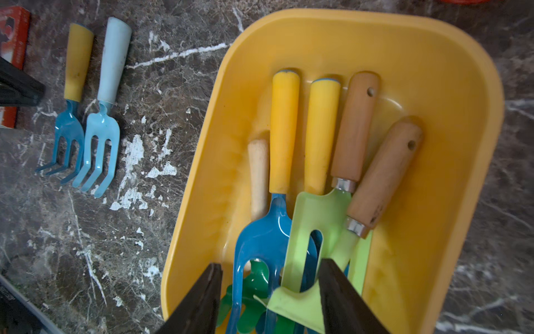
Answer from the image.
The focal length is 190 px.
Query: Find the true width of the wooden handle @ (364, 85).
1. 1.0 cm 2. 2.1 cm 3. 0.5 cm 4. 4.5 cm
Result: 2. 2.1 cm
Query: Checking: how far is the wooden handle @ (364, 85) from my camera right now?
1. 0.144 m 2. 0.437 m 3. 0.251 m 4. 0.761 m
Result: 1. 0.144 m
